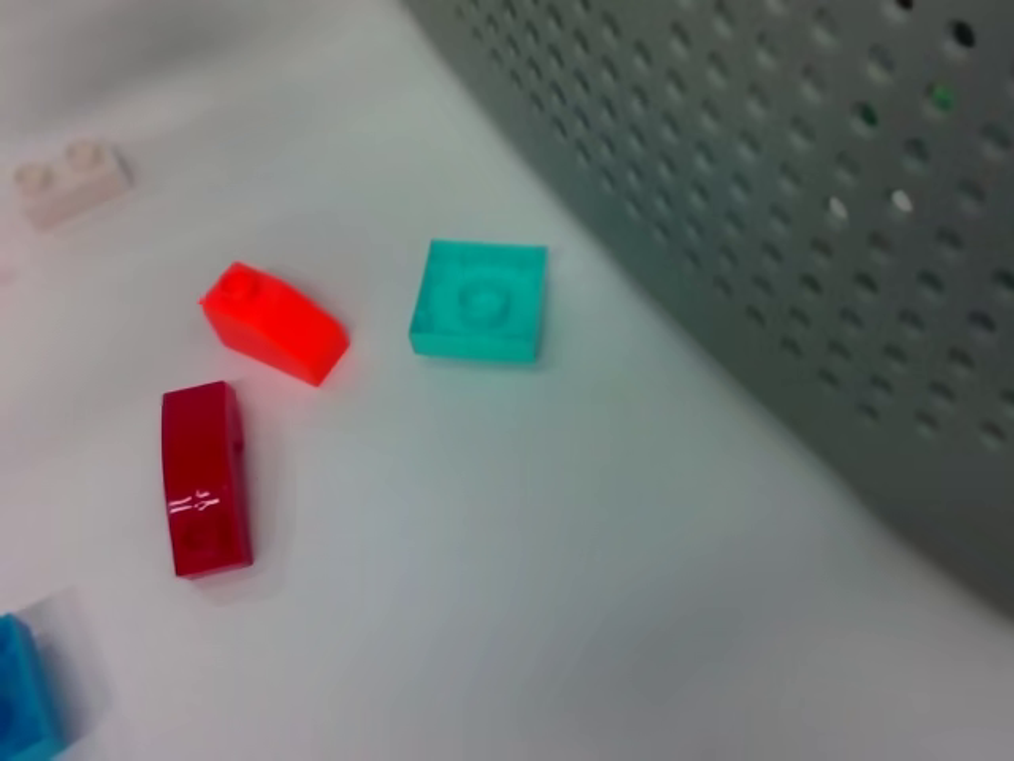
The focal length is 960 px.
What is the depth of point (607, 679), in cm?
20.1
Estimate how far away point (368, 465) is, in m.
0.233
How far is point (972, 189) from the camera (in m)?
0.130
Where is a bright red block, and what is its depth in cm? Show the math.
Position in the image: (276, 321)
Edges: (210, 290), (340, 356)
Apparent span = √((340 - 210)² + (356 - 290)²) = 146 px
True span ≈ 3.5 cm
Distance = focal length · true span / apparent span = 960 · 3.5 / 146 = 23.0 cm
